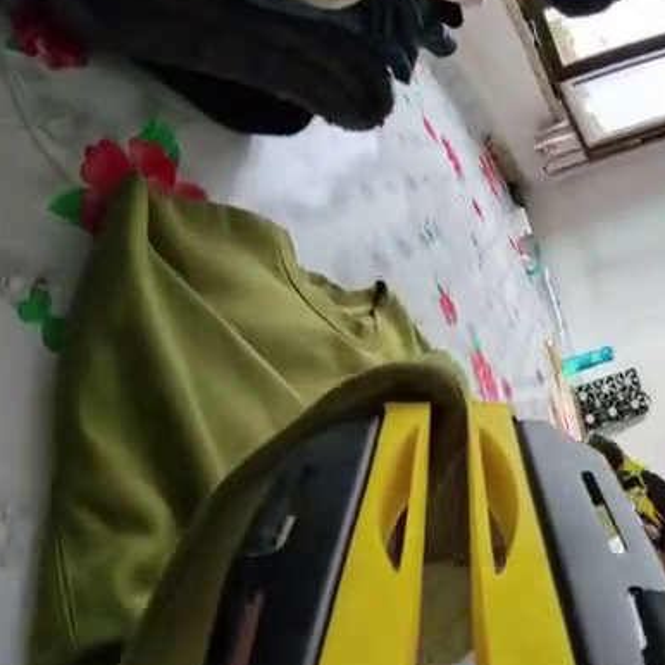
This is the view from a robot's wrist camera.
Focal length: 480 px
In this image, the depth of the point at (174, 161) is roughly 41.5 centimetres.
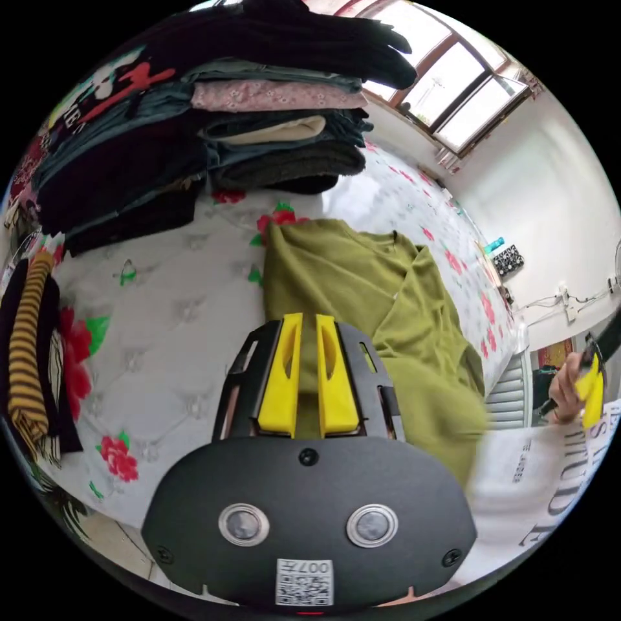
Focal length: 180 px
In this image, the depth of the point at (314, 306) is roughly 27.3 centimetres.
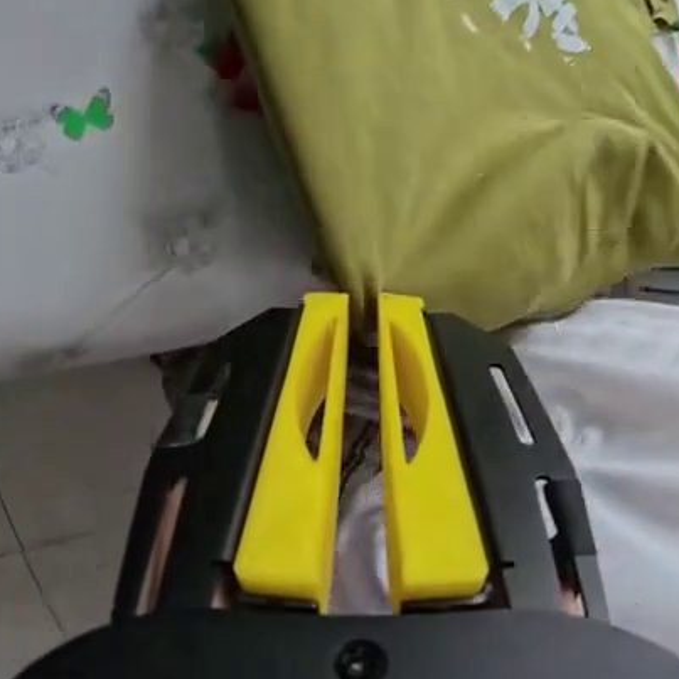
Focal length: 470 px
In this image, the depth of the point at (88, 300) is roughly 24.0 centimetres.
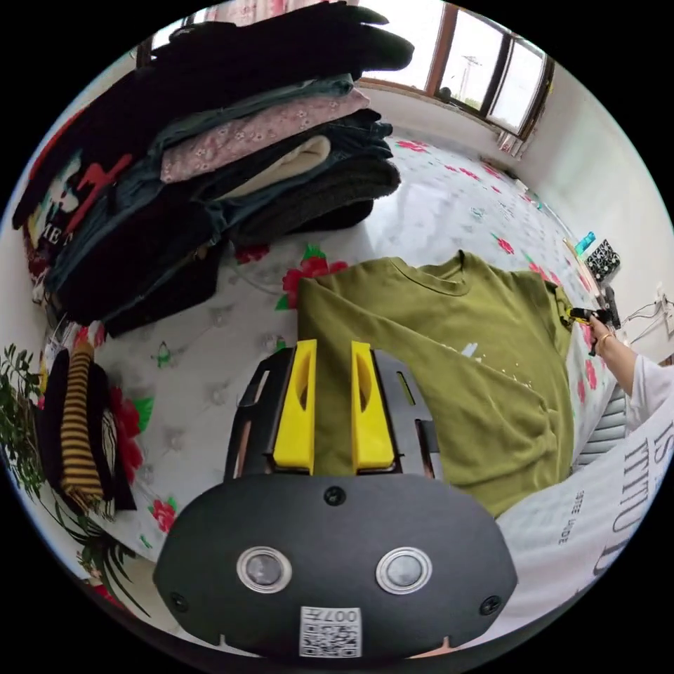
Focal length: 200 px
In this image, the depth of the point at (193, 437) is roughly 23.2 centimetres.
